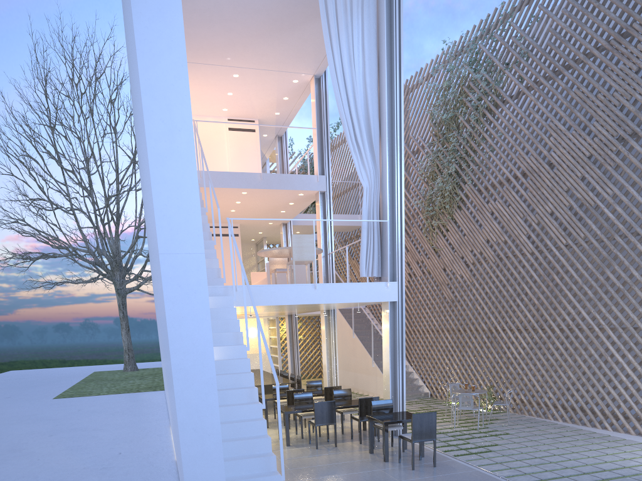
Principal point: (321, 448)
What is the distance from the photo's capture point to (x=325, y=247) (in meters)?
6.17

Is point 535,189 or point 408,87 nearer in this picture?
point 535,189

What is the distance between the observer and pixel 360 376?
782cm

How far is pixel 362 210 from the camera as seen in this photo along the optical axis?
173 inches

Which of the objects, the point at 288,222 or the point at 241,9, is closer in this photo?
the point at 241,9

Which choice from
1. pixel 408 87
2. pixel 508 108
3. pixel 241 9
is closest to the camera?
pixel 241 9

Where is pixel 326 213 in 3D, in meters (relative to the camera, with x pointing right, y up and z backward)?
(0.06, 2.74, -6.03)

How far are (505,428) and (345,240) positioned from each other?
5500 millimetres

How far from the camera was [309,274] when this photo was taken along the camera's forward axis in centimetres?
578

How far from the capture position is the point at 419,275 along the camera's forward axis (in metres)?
7.04

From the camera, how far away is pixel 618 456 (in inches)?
151

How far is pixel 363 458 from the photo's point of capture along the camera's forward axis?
163 inches

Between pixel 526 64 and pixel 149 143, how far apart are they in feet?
15.3

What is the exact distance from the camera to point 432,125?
20.9 ft

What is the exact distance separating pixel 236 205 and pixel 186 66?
15.2 ft

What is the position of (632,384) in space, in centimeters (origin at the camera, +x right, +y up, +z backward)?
(273, 55, -452)

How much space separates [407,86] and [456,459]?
585 centimetres

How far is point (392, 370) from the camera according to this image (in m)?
4.74

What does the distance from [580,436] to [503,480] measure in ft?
5.22

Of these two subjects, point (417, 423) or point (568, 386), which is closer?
point (417, 423)

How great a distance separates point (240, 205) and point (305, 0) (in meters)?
2.41

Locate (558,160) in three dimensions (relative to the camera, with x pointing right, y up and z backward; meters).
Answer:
(2.22, 2.69, -4.82)

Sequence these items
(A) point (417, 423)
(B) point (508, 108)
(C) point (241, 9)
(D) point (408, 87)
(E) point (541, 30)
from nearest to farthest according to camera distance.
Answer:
(A) point (417, 423)
(C) point (241, 9)
(E) point (541, 30)
(B) point (508, 108)
(D) point (408, 87)
